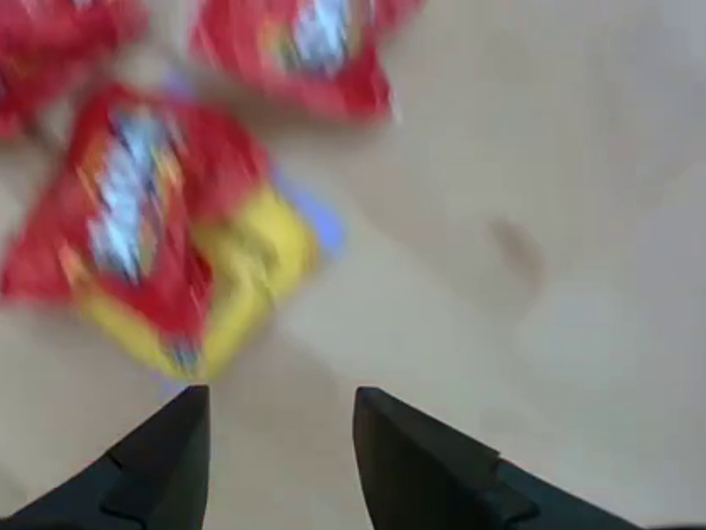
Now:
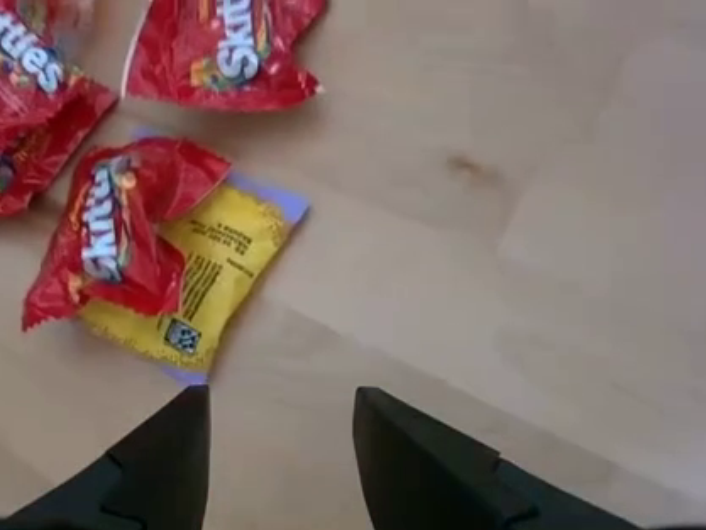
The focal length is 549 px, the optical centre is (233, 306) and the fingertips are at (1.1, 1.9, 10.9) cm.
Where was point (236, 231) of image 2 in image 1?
[266, 245]
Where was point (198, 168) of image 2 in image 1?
[243, 162]
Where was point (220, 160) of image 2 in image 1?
[262, 151]
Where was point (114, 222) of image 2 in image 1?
[139, 206]
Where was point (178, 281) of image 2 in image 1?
[201, 301]
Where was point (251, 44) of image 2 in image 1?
[337, 29]
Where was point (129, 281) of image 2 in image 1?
[149, 290]
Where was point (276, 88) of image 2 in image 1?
[349, 90]
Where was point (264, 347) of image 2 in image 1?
[266, 378]
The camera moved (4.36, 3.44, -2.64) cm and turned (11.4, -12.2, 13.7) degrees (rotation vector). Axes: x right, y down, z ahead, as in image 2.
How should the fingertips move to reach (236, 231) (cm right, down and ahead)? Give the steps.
In image 1: (266, 245)
Lens distortion: small
With the camera's turn undone = (266, 245) rotated by (-11.4, 12.2, -13.7) degrees = (383, 333)
Parallax in x = 383 - 236 = 147 px
Pixels from centre = 383 - 233 = 150 px
Depth = (focal length * move right - pixels from centre * move ahead) / parallax = (549 * 4.36 - 150 * (-2.64)) / 147 = (2393.64 - (-396)) / 147 = 2789.64 / 147 = 19.0 cm
Right of the camera = (x - centre x) * depth / focal length = (236 - 233) * 19.0 / 549 = 0.1 cm
Down from the camera = (y - centre y) * depth / focal length = (231 - 306) * 19.0 / 549 = -2.6 cm
Offset = (right, down, depth) - fingertips = (0.1, -2.6, 19.0) - (1.1, 1.9, 10.9) = (-1.0, -4.5, 8.1) cm
Would closing now pinch that exact spot? no
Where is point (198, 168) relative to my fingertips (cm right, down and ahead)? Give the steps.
In image 1: (243, 162)
Lens distortion: small
With the camera's turn undone = (243, 162) rotated by (-11.4, 12.2, -13.7) degrees = (338, 260)
Parallax in x = 338 - 198 = 140 px
Pixels from centre = 338 - 233 = 105 px
Depth = (focal length * move right - pixels from centre * move ahead) / parallax = (549 * 4.36 - 105 * (-2.64)) / 140 = (2393.64 - (-277.2)) / 140 = 2670.84 / 140 = 19.1 cm
Right of the camera = (x - centre x) * depth / focal length = (198 - 233) * 19.1 / 549 = -1.2 cm
Down from the camera = (y - centre y) * depth / focal length = (168 - 306) * 19.1 / 549 = -4.8 cm
Offset = (right, down, depth) - fingertips = (-1.2, -4.8, 19.1) - (1.1, 1.9, 10.9) = (-2.3, -6.7, 8.2) cm
Would closing now pinch that exact spot? no
